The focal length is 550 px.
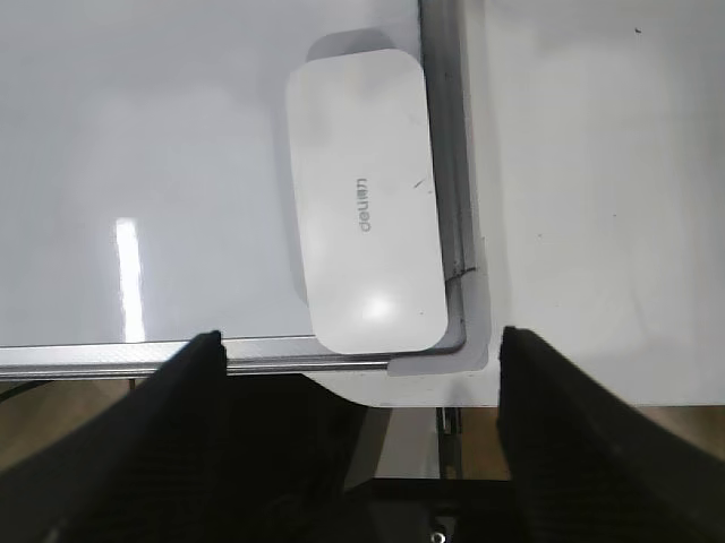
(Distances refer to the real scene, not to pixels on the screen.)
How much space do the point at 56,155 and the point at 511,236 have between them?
0.24m

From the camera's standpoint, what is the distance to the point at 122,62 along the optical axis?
28.4 cm

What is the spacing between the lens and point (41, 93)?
293 mm

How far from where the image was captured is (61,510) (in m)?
0.06

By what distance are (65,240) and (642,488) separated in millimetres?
303

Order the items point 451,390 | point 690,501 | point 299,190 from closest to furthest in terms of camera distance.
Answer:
point 690,501 < point 299,190 < point 451,390

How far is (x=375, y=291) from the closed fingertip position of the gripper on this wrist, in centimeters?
11.8

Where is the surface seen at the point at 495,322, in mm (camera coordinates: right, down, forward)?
(64, 36, 274)

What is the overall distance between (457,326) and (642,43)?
152 mm

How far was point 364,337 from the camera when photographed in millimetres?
244

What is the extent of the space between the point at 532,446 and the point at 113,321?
0.26m

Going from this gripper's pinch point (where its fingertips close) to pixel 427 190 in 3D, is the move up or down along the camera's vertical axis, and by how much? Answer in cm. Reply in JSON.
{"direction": "up", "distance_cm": 5.0}

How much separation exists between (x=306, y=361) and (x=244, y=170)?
10.0 cm

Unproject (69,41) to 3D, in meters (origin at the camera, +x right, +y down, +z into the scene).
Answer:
(-0.152, -0.108, 0.288)

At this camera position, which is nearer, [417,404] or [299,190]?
[299,190]

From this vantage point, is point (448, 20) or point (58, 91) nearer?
point (448, 20)

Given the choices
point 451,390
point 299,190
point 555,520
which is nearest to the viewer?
point 555,520

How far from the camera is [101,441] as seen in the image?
77 mm

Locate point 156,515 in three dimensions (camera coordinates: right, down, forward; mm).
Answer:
(-31, 40, 84)

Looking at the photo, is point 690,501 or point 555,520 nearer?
point 690,501

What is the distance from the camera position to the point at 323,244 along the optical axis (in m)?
0.24

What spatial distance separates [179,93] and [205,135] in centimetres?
2.5

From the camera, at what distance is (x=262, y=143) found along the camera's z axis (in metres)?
0.28

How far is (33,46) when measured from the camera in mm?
291

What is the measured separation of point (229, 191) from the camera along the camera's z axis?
280 mm

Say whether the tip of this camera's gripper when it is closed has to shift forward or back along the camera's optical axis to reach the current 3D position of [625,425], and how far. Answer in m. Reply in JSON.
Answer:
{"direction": "back", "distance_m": 0.040}

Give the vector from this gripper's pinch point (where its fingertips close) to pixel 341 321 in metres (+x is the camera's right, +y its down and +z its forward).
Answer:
(-0.009, 0.006, 0.122)
